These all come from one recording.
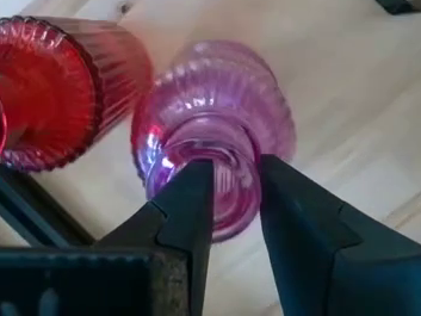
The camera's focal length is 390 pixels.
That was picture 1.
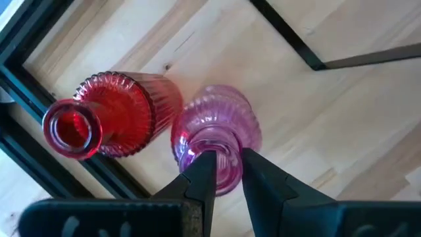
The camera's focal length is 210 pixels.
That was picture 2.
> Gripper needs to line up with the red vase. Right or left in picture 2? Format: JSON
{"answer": "left"}
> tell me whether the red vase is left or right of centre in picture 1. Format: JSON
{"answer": "left"}
